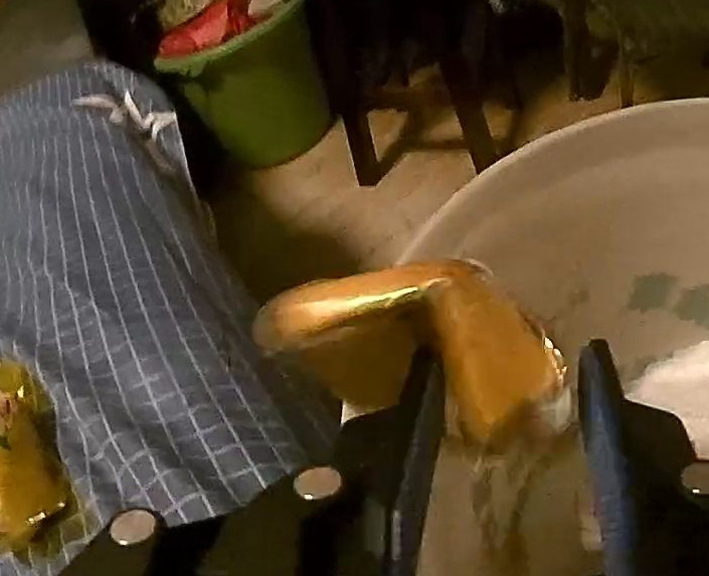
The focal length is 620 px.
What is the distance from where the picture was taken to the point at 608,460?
83 mm

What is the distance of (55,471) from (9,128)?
1.531 feet

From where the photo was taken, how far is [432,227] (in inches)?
8.29

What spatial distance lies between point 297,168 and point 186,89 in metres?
0.277

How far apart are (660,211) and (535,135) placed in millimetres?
883

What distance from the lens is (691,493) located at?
2.69 inches

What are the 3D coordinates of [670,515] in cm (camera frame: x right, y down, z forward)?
(3.9, 3.1, 6.9)

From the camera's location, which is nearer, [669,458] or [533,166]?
[669,458]

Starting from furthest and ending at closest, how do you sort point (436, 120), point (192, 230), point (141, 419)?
point (436, 120), point (192, 230), point (141, 419)

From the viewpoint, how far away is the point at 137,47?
108.8 cm

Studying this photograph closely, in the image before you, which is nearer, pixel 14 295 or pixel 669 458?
pixel 669 458

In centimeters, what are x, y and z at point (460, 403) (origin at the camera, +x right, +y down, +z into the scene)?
(1.9, 2.2, 11.4)

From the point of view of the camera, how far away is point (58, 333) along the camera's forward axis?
0.991 feet

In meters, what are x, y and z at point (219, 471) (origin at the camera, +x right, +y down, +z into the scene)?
(-0.054, 0.070, 0.227)

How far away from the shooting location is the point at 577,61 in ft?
3.460

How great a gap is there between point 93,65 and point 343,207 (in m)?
0.548

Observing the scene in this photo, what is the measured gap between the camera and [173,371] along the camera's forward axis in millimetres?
273

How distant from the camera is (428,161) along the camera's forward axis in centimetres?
111.7

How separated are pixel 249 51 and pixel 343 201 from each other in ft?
1.067

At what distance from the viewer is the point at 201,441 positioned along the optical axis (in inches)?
9.47

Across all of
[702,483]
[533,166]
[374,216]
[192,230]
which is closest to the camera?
[702,483]

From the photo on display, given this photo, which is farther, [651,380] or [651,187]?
[651,380]

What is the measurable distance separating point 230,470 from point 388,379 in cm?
12.9
